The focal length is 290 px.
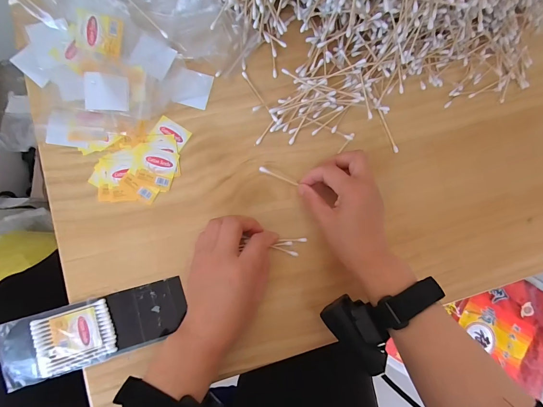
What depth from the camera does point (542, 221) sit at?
0.389m

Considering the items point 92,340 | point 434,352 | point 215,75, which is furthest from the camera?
point 215,75

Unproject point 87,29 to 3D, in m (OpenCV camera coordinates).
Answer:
(-0.197, -0.187, 0.313)

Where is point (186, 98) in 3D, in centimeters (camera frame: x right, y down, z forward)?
(-9.8, -12.2, 33.9)

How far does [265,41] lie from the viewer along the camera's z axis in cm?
35.6

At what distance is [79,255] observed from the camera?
1.009 feet

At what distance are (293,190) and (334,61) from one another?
0.560 ft

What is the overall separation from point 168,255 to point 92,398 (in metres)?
0.157

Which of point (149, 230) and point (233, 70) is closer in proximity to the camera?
point (149, 230)

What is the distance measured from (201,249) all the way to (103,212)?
118mm

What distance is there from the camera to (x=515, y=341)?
90.6 cm

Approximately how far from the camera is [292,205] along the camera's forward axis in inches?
13.35

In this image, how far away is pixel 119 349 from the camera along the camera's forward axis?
11.82 inches

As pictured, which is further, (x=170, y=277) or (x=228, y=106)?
(x=228, y=106)

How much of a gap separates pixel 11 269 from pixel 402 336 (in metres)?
0.691

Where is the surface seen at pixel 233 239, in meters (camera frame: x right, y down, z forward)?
(-0.036, 0.034, 0.281)

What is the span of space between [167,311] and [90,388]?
10.2 cm

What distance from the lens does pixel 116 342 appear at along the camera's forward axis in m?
0.301

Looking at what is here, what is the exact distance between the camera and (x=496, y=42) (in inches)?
15.41

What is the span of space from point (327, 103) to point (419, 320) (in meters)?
0.247

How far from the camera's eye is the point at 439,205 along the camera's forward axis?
1.173 feet

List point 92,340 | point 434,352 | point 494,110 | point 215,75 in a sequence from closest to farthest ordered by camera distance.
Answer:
point 434,352, point 92,340, point 215,75, point 494,110
